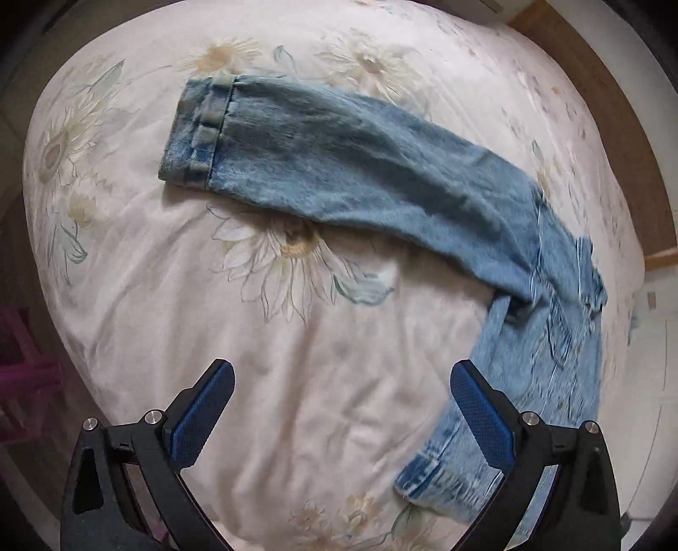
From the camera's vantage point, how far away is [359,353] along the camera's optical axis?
222 mm

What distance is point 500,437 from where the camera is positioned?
0.198ft

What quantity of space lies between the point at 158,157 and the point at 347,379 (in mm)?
267

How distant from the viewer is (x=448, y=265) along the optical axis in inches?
10.37

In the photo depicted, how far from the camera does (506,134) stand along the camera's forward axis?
1.175 ft

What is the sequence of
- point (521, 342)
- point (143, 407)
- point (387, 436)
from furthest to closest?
point (521, 342) > point (387, 436) > point (143, 407)

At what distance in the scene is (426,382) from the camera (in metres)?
0.24

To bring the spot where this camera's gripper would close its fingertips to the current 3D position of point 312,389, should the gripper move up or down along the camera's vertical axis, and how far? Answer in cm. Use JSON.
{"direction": "down", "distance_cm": 5.3}

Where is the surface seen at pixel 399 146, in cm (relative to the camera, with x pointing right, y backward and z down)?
(6.0, -23.8, -14.1)

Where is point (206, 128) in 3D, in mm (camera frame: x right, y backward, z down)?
(-119, -179, -138)

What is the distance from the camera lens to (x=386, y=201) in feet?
0.77

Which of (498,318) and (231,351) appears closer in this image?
(231,351)

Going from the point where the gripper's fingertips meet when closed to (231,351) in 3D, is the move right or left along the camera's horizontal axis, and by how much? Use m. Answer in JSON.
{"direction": "left", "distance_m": 0.084}

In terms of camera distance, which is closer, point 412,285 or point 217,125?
point 217,125

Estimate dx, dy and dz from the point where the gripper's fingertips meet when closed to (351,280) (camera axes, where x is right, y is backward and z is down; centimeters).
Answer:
(0.9, -9.6, -3.8)

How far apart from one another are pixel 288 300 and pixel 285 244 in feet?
0.15

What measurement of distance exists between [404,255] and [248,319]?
15.3 centimetres

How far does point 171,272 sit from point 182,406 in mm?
134

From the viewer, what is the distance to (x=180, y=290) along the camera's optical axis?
0.559 feet

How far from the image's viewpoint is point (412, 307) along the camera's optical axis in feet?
0.81

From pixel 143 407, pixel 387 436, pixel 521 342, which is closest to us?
pixel 143 407

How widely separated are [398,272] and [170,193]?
220 mm

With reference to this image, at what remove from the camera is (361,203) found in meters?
0.22

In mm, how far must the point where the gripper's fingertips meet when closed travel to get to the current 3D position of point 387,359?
113

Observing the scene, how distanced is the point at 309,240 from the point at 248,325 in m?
0.09

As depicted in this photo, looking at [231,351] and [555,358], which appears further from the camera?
[555,358]

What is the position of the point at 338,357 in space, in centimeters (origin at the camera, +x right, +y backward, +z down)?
(-0.2, -21.6, 6.2)
